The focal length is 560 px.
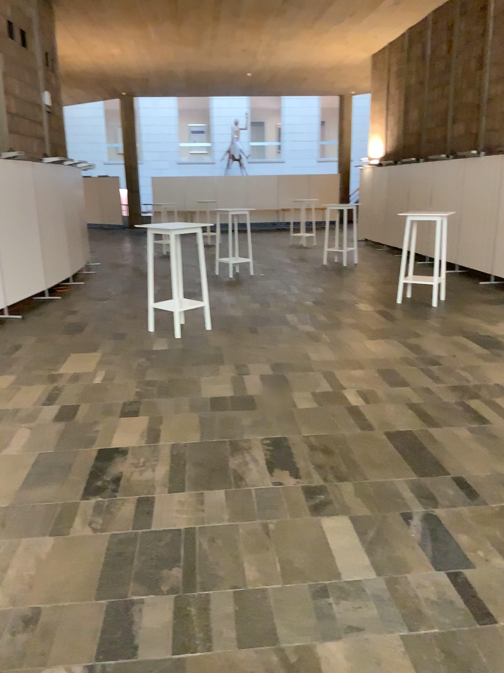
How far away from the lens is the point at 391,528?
2633mm

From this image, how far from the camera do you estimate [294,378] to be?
4652 millimetres

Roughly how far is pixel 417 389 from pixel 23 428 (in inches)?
115

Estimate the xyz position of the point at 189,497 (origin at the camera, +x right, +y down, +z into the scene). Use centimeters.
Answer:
(-32, 88, 293)

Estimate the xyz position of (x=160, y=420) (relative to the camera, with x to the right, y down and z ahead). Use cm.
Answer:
(-63, 64, 389)

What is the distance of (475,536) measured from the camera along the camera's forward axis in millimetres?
2566

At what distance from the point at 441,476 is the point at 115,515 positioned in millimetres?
1756

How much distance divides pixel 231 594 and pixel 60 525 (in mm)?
957

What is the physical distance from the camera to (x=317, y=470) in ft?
10.4

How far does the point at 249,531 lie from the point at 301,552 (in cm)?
28

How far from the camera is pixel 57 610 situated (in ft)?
7.09

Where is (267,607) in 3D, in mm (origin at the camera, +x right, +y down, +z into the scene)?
(65, 1073, 2156)

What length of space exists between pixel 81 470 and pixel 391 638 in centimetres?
192

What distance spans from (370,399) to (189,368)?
163 centimetres

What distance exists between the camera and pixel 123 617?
6.94 ft

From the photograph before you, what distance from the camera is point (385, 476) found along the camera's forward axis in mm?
3098

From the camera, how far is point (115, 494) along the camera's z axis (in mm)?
2951

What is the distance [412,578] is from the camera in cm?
230
